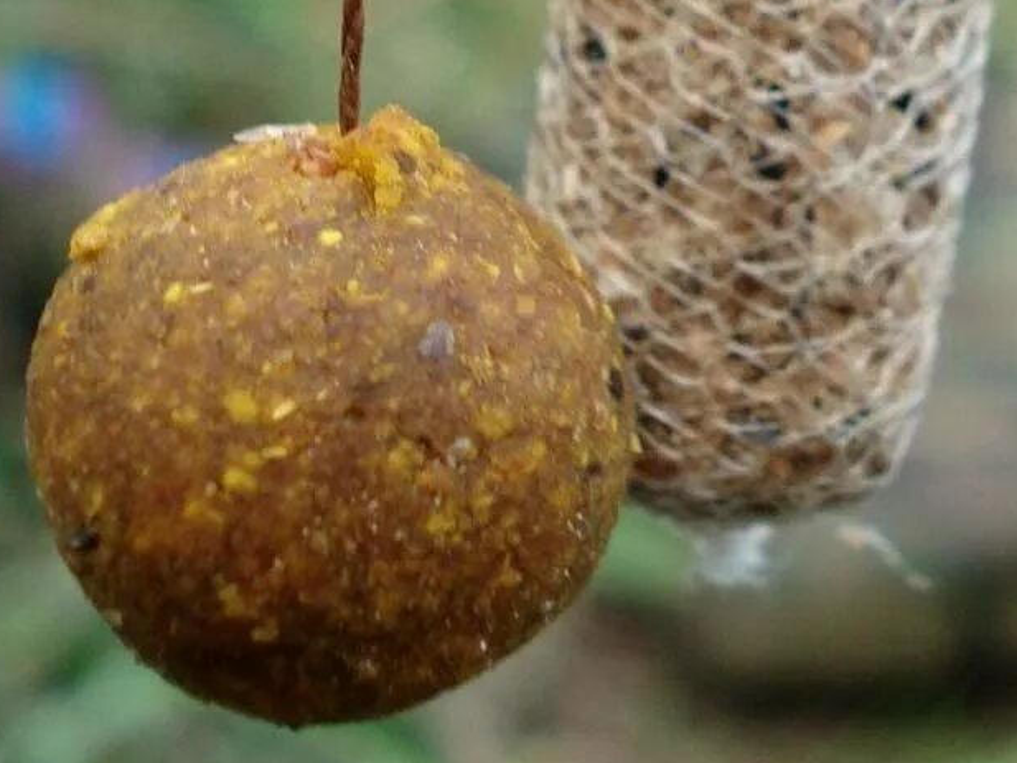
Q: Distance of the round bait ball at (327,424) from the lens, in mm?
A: Approximately 90 millimetres.
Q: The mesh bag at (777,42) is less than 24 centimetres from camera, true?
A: Yes.
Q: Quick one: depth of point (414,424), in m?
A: Approximately 0.090 metres.
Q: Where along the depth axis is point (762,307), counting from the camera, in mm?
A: Approximately 105 millimetres.
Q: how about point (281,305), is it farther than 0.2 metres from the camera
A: No.
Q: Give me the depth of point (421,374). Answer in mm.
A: Approximately 90 millimetres.
